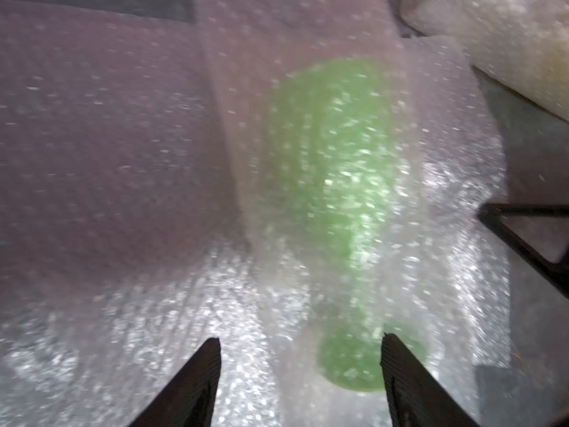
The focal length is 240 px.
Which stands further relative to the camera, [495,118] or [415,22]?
[495,118]

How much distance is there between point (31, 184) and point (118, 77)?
0.086 m

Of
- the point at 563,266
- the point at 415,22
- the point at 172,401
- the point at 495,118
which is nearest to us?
the point at 172,401

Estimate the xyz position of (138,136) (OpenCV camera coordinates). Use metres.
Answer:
(-0.102, -0.051, 0.177)

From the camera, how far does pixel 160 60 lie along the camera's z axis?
182 mm

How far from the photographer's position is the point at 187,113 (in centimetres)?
18.4

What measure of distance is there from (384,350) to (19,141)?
0.236m

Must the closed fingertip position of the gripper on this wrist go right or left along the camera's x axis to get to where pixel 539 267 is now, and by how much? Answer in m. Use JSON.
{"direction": "right", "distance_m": 0.187}

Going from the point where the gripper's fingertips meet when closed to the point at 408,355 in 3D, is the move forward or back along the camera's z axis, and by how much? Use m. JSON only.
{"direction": "back", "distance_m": 0.018}

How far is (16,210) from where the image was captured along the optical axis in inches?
6.37

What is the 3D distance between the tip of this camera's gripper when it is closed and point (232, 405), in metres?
0.133

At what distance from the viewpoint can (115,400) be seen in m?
0.170

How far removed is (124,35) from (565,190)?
1.664ft

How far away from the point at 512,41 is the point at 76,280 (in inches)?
15.92

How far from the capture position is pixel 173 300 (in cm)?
17.9

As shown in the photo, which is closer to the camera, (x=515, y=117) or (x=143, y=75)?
(x=143, y=75)

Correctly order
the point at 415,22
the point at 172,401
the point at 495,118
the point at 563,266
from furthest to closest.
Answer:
the point at 495,118 > the point at 415,22 > the point at 563,266 > the point at 172,401

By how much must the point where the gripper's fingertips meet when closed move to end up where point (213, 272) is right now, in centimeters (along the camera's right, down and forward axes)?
(-6.0, -0.8, 9.0)

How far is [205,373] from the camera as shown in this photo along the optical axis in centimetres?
8.3

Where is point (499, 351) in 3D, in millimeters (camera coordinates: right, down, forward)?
(242, 145, 252)

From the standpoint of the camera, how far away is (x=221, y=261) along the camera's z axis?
187 mm

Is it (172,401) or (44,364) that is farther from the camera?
(44,364)

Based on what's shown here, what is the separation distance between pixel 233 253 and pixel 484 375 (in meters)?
0.296

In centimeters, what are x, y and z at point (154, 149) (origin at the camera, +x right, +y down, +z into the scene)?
(-9.2, -4.3, 17.8)

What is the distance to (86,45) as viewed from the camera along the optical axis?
0.565ft

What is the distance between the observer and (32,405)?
16.1 centimetres

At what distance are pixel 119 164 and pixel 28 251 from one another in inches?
2.84
